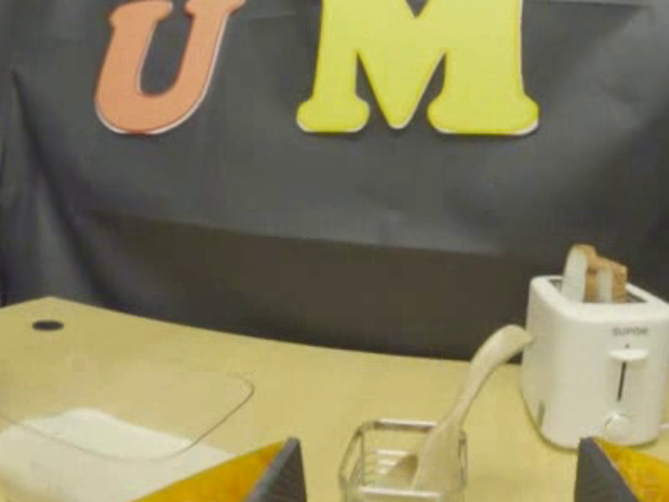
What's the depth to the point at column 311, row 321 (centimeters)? 82.3 cm
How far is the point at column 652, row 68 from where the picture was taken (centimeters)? 57.9 cm
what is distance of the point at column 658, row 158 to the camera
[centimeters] 59.6 cm
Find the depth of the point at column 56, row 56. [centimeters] 104.3 cm
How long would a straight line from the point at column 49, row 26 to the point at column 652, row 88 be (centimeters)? 121.1 cm
